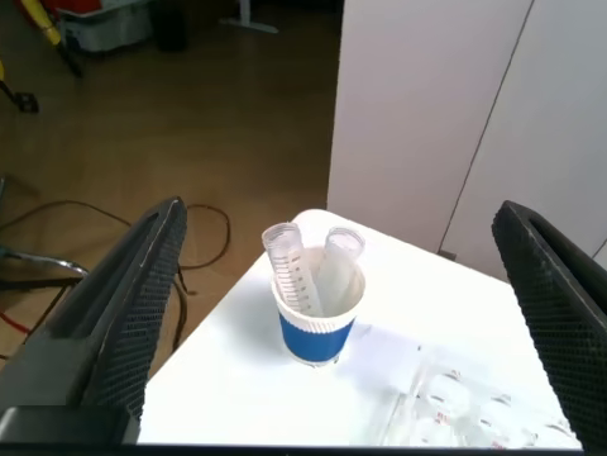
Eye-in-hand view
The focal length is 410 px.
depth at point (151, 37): 2.941 m
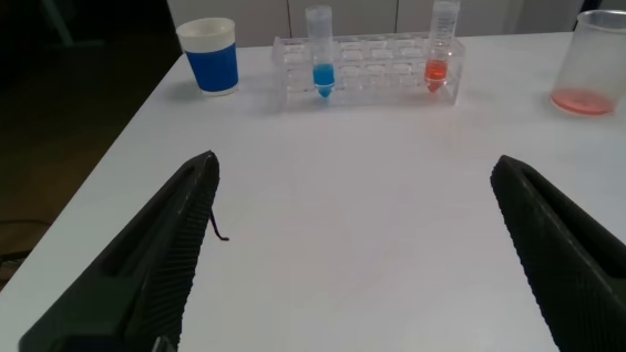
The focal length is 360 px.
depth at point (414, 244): 0.304 m
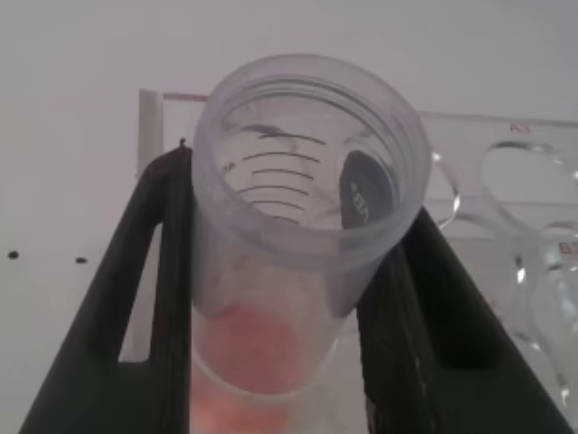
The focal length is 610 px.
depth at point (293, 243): 0.091 m
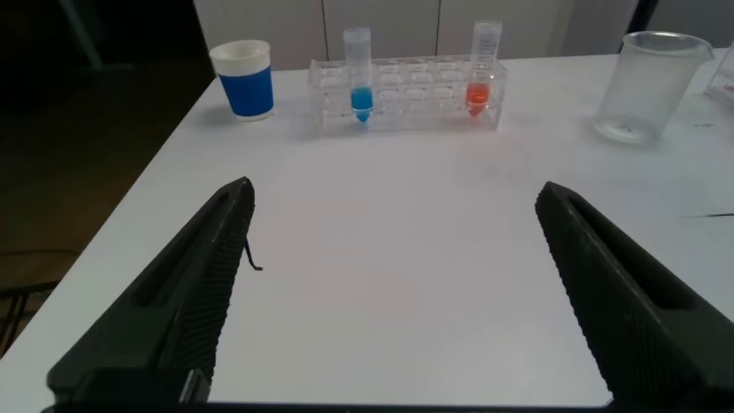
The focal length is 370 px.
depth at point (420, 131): 0.478 m
